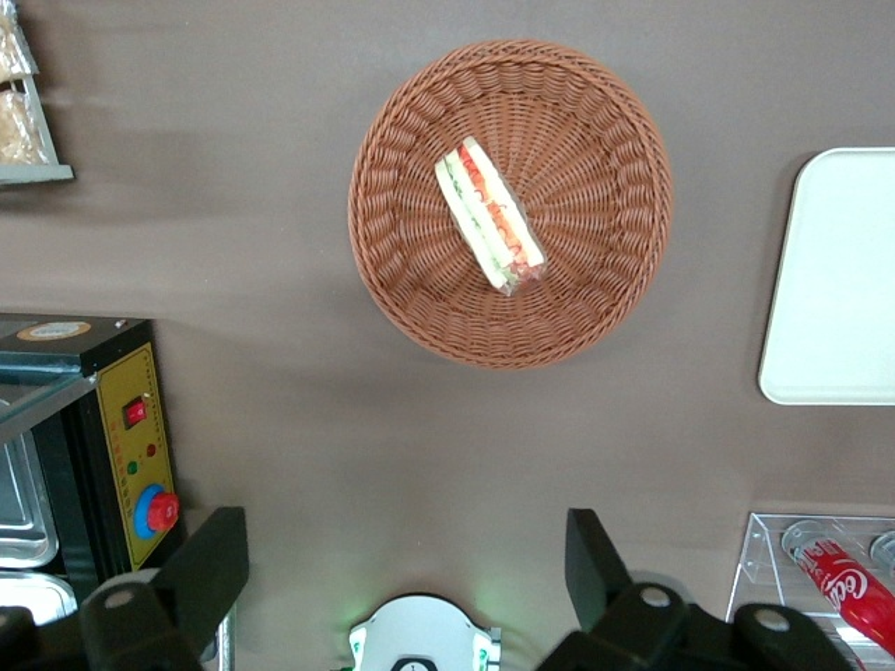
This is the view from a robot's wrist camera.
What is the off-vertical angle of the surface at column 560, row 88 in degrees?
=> 26
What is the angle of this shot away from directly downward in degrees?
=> 18
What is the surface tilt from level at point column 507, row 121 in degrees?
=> 3
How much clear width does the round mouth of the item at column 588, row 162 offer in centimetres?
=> 27.3
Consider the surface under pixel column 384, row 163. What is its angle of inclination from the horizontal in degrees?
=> 62
